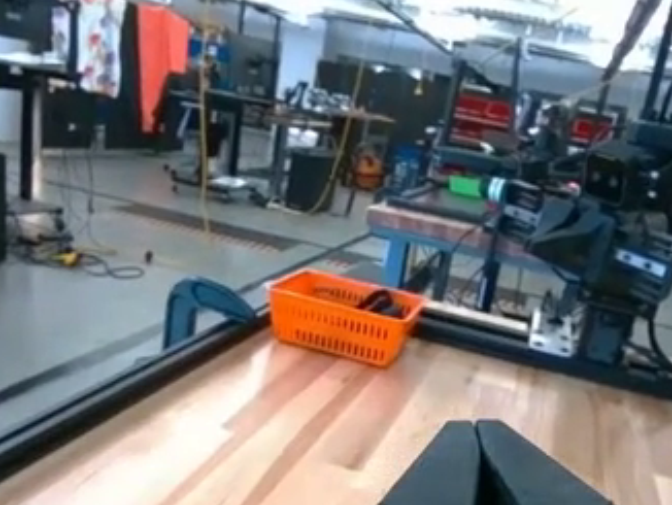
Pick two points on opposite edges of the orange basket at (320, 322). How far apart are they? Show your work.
True span ~ 14.3 cm
Opposite edges: (271, 299), (409, 333)
Apparent span = sqrt((409 - 271)**2 + (333 - 299)**2) = 142 px
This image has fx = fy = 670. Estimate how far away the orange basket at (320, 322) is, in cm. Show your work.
Distance from the camera = focal length * true span / apparent span = 670 * 14.3 / 142 = 67.5 cm
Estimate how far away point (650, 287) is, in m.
0.58
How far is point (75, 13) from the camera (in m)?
3.97
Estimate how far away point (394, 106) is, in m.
5.12
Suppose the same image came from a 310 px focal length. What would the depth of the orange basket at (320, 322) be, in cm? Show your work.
Distance from the camera = focal length * true span / apparent span = 310 * 14.3 / 142 = 31.2 cm
